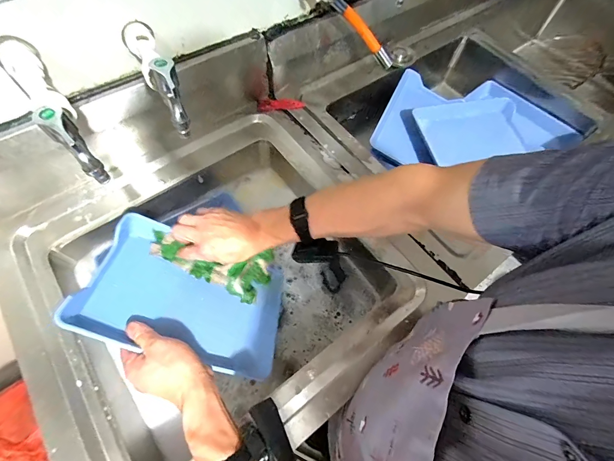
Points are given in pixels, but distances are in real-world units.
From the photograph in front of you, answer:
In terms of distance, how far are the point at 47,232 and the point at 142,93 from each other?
297mm

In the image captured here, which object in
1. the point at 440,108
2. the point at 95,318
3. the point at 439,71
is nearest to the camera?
the point at 95,318

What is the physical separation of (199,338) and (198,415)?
5.47 inches

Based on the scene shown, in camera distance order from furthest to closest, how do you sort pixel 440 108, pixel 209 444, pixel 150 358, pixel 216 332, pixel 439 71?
pixel 439 71 → pixel 440 108 → pixel 216 332 → pixel 150 358 → pixel 209 444

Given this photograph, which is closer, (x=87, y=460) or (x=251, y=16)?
(x=87, y=460)

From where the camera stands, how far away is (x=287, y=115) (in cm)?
68.6

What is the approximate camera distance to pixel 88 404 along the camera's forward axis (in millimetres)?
429

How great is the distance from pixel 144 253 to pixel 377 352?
39.9 centimetres

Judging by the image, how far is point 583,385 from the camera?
0.549 feet

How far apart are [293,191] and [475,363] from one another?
1.784ft

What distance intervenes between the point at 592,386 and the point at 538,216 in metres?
0.132

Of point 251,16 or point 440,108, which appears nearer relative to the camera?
point 251,16

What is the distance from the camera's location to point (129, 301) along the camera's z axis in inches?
17.55

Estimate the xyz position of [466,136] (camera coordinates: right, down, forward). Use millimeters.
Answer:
(424, -248, 829)

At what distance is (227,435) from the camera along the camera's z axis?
13.36 inches

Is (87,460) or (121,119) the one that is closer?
(87,460)

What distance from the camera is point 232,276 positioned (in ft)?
1.820

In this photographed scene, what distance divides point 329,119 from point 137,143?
1.293 ft

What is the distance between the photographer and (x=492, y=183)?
0.285 meters

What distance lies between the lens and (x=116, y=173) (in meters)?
0.604

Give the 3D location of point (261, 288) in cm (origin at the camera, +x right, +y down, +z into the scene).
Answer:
(-8.2, 10.4, 55.9)

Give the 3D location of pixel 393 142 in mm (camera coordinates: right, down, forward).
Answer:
(238, -243, 862)

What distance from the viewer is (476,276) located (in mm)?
527
